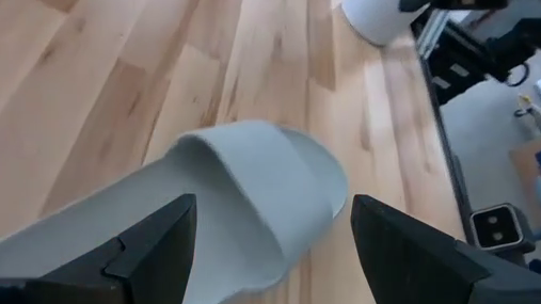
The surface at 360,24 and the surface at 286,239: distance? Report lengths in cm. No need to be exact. The distance is about 40 centimeters.
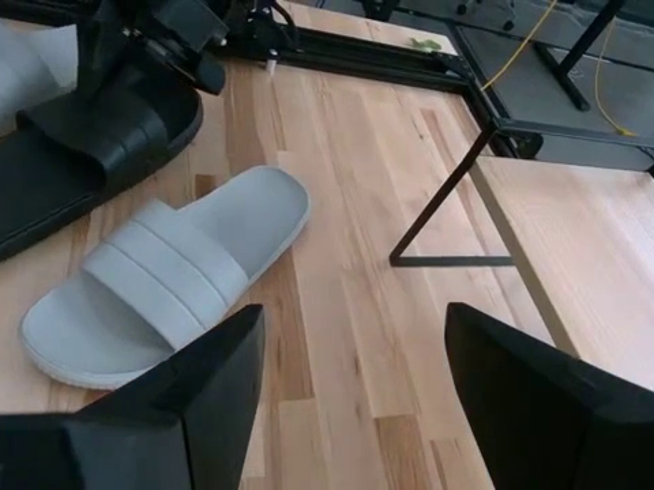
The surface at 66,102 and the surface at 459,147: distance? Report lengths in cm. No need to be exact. The distance is about 47 centimeters.
